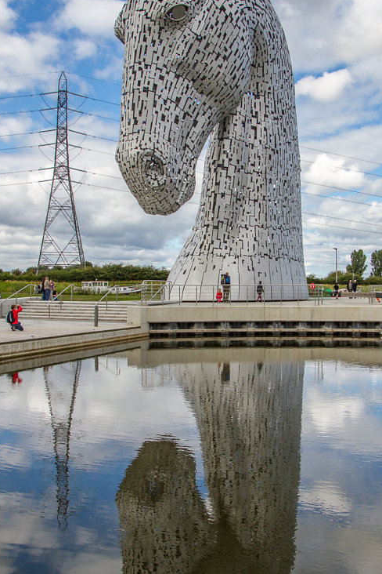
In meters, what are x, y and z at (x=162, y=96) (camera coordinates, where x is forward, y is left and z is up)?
(17.32, 0.85, 5.75)

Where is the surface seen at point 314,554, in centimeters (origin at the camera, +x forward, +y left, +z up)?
(390, -86, -185)

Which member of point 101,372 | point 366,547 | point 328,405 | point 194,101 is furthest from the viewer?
point 194,101

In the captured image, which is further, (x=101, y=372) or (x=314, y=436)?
(x=101, y=372)

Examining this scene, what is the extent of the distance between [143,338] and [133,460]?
1295cm

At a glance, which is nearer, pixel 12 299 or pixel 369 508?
pixel 369 508

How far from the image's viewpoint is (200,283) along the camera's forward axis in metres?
21.3

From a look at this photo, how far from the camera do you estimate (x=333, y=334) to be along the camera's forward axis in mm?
20125

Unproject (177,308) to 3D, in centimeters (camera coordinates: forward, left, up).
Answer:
(1926, 45, -73)

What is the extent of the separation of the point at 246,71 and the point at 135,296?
1641 cm

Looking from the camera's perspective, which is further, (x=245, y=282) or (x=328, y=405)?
(x=245, y=282)

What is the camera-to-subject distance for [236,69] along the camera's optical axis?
18489mm

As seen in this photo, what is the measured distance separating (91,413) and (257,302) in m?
13.7

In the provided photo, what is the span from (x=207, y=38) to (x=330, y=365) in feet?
35.4

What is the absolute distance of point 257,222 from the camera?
21196mm

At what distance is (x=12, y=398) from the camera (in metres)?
8.84

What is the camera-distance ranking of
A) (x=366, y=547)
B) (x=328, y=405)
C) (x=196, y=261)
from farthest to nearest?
(x=196, y=261), (x=328, y=405), (x=366, y=547)

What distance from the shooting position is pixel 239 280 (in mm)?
20942

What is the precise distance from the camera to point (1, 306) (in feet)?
75.5

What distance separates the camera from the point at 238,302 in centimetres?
2083

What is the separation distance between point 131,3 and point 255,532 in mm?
17271

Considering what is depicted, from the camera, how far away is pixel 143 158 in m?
17.1

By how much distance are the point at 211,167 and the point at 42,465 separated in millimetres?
16627
